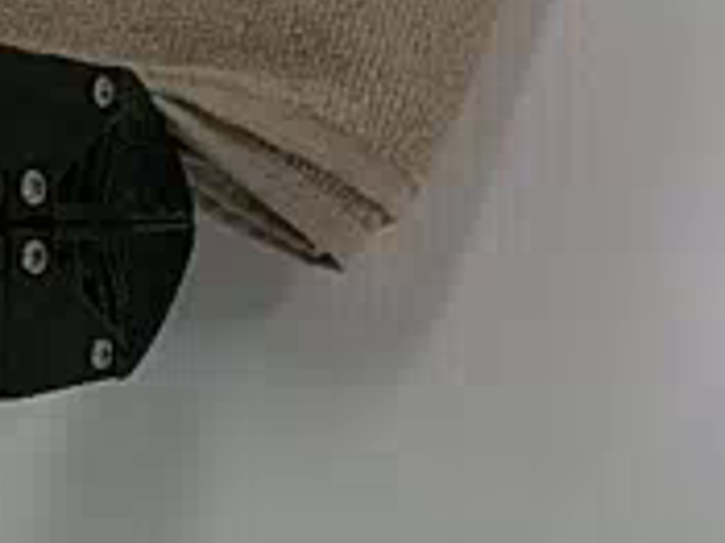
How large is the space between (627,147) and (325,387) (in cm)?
11.0

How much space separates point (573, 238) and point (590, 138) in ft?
0.104

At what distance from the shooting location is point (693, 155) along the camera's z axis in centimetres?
25.3

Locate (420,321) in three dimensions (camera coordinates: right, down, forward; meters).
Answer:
(0.015, 0.012, 0.226)

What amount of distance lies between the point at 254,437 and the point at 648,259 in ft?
0.373

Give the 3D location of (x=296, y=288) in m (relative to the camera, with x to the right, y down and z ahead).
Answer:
(-0.015, 0.004, 0.225)

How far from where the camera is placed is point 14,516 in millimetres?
202

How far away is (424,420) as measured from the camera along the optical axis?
21.9 centimetres

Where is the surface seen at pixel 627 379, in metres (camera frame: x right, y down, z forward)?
(0.069, 0.028, 0.229)

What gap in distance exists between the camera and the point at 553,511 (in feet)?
0.711

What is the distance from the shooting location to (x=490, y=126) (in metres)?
0.246

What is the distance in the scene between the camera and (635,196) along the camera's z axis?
24.6 centimetres

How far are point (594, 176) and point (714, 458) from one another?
3.24 inches

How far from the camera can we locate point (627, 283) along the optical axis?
0.779 ft

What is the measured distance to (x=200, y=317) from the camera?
0.720 ft

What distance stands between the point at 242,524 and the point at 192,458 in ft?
0.060

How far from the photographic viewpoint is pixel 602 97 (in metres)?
0.254

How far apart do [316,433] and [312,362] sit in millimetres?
17
